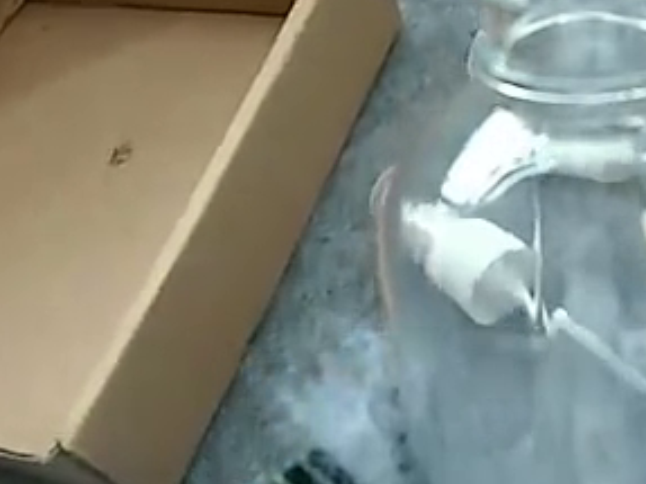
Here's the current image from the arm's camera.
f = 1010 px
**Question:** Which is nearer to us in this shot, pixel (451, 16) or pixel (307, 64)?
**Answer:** pixel (307, 64)

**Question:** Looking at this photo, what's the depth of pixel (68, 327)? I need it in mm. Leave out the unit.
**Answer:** 270

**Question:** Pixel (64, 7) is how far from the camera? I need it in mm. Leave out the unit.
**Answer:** 350

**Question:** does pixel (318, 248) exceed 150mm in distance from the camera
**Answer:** Yes

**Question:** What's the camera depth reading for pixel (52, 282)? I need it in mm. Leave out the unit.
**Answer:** 281

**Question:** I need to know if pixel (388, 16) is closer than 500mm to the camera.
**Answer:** Yes

